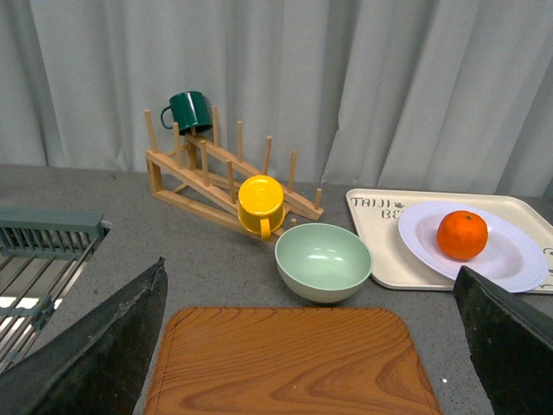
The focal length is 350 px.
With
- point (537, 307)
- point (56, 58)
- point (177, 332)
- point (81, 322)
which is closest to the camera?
point (81, 322)

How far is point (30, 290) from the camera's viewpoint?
1.802ft

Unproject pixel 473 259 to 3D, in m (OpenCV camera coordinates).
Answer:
(0.331, 0.079, 0.576)

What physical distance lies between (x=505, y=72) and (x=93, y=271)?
31.06 inches

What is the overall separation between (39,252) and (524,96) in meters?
0.96

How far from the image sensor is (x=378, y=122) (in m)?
0.70

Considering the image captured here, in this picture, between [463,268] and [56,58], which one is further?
[56,58]

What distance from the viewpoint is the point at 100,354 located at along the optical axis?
67 mm

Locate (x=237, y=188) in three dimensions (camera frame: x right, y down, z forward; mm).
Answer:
(-72, -44, 642)

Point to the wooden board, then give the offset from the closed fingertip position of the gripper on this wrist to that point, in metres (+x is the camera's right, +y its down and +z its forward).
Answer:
[294,364], offset (0.010, 0.153, 0.287)

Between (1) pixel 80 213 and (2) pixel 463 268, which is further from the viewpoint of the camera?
(1) pixel 80 213

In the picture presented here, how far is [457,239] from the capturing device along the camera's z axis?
53.5cm

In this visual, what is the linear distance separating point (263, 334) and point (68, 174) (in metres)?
0.60

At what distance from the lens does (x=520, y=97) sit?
658mm

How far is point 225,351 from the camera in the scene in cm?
39.7

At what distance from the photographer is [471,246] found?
53.2 centimetres

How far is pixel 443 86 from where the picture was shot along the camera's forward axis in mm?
636

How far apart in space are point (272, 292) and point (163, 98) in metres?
0.45
